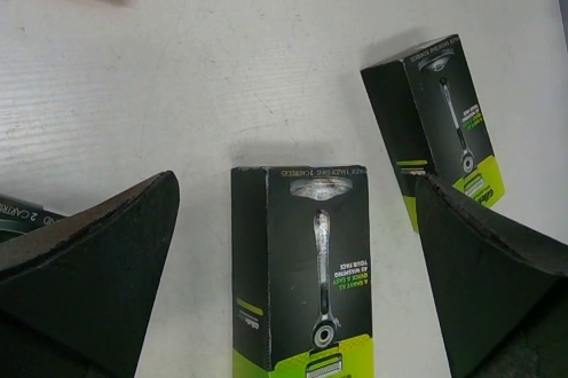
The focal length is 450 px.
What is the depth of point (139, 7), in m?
0.321
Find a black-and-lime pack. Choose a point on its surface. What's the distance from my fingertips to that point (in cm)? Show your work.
Where the fingertips would meet: pixel (298, 181), depth ~ 14.9 cm
Black-and-lime pack: pixel (301, 273), depth ~ 32.1 cm
Ahead = object depth - fingertip depth = 32.1 - 14.9 = 17.2 cm
Right of the fingertips ~ -0.4 cm
Down from the fingertips ~ 8.5 cm
Distance = sqrt(ahead**2 + right**2 + down**2) = sqrt(17.2**2 + (-0.4)**2 + 8.5**2) = 19.2 cm
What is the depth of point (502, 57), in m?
0.605
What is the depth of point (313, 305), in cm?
32.5
